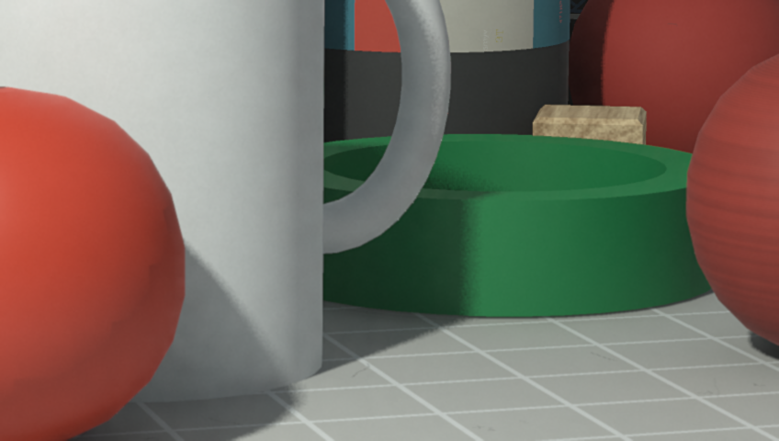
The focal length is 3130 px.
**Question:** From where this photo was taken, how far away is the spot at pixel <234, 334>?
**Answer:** Around 56.6 centimeters

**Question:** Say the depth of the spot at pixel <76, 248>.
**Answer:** Around 49.7 centimeters

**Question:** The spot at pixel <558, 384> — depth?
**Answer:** Around 58.0 centimeters

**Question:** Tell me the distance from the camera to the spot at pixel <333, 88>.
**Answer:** Around 76.8 centimeters

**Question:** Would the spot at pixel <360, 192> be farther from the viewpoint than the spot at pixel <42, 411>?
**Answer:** Yes

